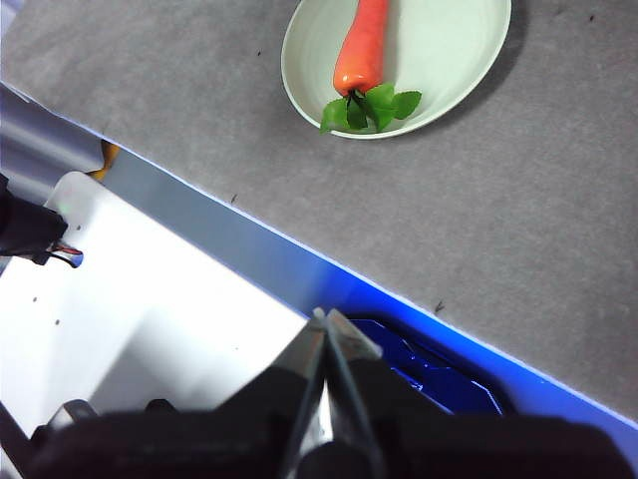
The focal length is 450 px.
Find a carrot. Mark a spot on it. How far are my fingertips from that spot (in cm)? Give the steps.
Where the fingertips would meet: at (326, 324), depth ≈ 13.4 cm
Carrot: at (360, 62), depth ≈ 36.1 cm
Ahead = object depth − fingertip depth = 36.1 − 13.4 = 22.7 cm
Right of the fingertips ≈ 2.7 cm
Down from the fingertips ≈ -16.7 cm
Straight-line distance = √(ahead² + right² + down²) = √(22.7² + 2.7² + (-16.7)²) = 28.3 cm
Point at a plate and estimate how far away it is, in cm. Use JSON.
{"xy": [444, 44], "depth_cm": 38.0}
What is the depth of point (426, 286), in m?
0.34
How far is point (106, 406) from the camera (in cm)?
41.0
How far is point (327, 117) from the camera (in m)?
0.34
